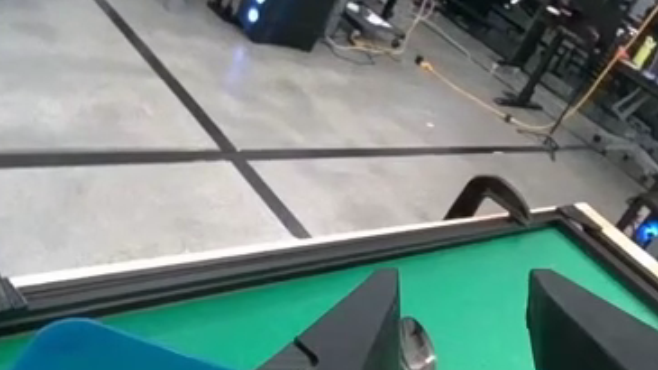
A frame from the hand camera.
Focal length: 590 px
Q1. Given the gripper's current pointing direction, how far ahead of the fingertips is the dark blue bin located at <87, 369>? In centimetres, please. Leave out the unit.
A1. 14.1

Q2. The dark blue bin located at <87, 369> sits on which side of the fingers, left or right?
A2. left

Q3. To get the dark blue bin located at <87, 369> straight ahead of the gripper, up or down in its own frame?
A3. down

